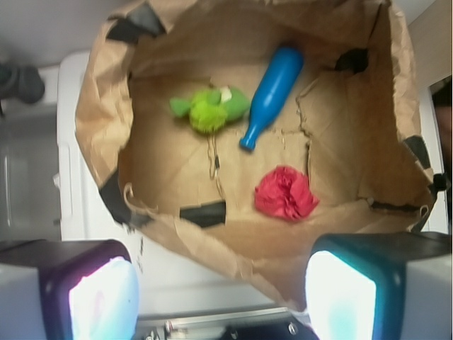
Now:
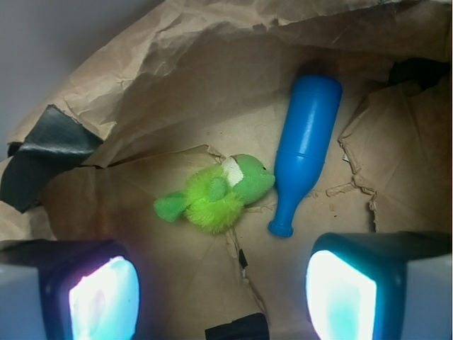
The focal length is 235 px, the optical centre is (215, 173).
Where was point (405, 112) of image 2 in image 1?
[342, 90]
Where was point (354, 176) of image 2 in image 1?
[301, 123]
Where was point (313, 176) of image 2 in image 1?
[275, 111]
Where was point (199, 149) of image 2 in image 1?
[204, 80]
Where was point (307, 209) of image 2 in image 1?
[267, 138]
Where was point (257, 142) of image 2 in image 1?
[243, 87]
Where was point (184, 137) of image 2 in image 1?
[194, 71]
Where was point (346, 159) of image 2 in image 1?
[298, 111]
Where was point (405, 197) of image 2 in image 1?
[332, 144]
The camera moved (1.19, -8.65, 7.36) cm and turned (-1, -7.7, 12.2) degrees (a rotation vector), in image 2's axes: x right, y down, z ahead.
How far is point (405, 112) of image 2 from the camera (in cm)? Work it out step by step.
Match in image 1: (342, 90)
Lens distortion: too large to triangulate
Depth ≈ 16.4 cm
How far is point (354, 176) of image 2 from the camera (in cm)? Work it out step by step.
Match in image 1: (301, 123)
Lens distortion: small
With the camera's turn undone = (301, 123) rotated by (1, 7.7, -12.2) degrees = (325, 94)
Shift in y = 94 - 176 = -82 px
Pixels from centre = 94 - 173 = -79 px
Depth = (focal length × move down - pixels from centre × move ahead) / shift = (235 × (-8.65) - (-79) × 7.36) / (-82) = (-2032.75 - (-581.44)) / (-82) = -1451.31 / (-82) = 17.7 cm
